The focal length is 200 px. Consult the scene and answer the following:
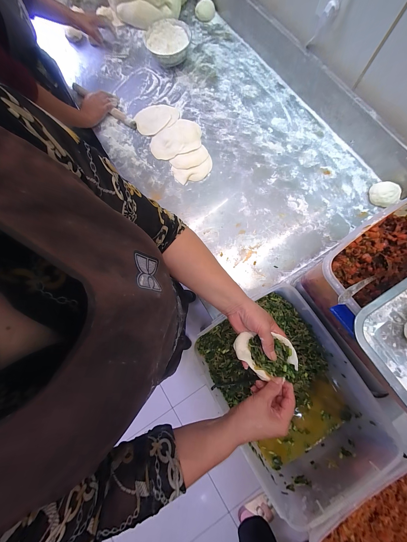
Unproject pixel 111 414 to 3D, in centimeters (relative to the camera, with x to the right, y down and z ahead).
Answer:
(-9.6, 14.9, 20.5)

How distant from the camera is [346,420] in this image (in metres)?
0.535

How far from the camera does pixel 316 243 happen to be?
58.6cm

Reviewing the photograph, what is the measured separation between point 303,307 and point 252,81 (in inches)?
32.98

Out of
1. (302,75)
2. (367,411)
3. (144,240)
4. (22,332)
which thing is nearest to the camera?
(22,332)

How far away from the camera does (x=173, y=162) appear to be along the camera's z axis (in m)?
0.647

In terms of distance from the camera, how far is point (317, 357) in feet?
1.639

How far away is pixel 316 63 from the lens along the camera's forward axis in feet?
2.096

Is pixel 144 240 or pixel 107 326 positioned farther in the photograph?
pixel 144 240

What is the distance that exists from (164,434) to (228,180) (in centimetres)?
65.7

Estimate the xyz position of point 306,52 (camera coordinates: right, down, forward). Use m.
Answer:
(0.333, -0.708, 0.638)

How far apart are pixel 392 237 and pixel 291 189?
0.294 meters

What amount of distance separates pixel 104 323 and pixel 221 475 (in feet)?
5.635

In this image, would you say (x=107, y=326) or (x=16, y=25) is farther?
(x=16, y=25)

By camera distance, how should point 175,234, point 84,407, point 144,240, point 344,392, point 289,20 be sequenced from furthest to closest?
point 289,20 → point 344,392 → point 175,234 → point 144,240 → point 84,407

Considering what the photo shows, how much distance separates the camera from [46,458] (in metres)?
0.160

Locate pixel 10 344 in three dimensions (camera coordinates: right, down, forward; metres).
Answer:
(-0.139, 0.053, 0.142)

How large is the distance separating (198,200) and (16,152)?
0.524m

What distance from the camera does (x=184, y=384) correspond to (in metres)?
1.196

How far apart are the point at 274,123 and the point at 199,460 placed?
0.917 meters

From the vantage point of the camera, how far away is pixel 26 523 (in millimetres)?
170

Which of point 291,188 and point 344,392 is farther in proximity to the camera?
point 291,188

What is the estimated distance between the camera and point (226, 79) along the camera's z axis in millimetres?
733
